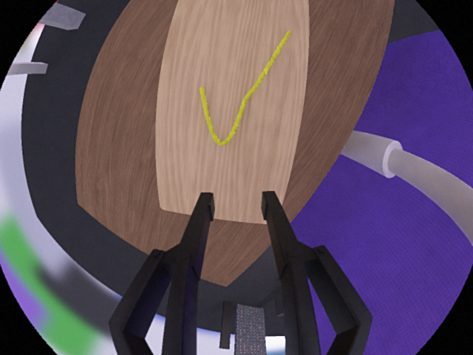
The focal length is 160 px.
State the up/down offset of the spot at pixel (120, 118) from the gripper's pointing line in the gripper's own frame. Report lengths in millimeters. Answer in a sentence. -> Moving 75 mm up aligns it.
Please say distance from gripper finger tip until the spot at pixel (310, 109). Report lengths in millimeters. Tell me briefly. -> Approximately 208 mm.
The spot at pixel (172, 58): lateral and vertical shift needed to align the TCP (millimeters)? Answer in a sentence. -> I'd say 110 mm to the left and 170 mm up.
